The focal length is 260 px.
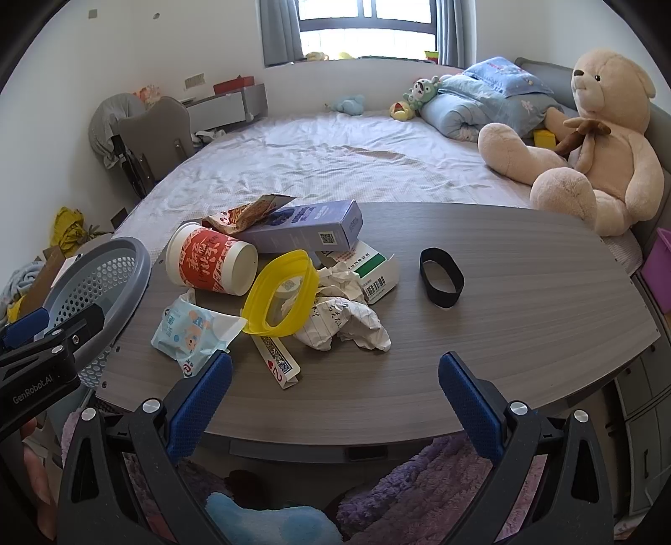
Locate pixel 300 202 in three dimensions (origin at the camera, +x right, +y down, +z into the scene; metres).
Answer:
(-0.080, -0.178, 0.567)

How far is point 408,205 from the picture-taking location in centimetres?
35.5

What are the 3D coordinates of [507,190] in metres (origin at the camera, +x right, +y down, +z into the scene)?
(0.518, -0.272, 0.618)

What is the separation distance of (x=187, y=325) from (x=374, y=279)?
0.555 feet

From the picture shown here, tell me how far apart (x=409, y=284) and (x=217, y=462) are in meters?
0.794

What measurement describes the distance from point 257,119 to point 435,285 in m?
1.645

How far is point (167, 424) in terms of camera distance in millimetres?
59

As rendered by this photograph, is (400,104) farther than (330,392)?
Yes

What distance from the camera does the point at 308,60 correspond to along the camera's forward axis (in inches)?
49.78

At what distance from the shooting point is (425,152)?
2.692 ft

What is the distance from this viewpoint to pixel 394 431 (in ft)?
0.514

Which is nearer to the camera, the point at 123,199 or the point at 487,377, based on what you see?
the point at 487,377

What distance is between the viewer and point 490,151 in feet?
2.197

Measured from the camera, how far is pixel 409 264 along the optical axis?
27.0 cm

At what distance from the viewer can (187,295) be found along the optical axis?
231 millimetres

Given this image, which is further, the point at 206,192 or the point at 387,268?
the point at 206,192

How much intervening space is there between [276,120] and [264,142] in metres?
0.508
